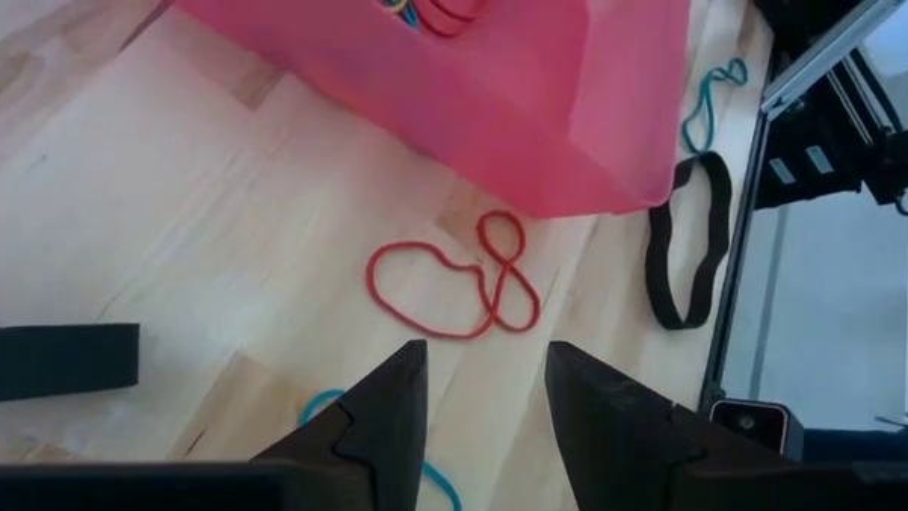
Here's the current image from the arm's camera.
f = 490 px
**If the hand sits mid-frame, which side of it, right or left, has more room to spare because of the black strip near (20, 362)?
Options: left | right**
right

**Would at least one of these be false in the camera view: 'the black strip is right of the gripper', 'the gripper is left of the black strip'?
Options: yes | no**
yes

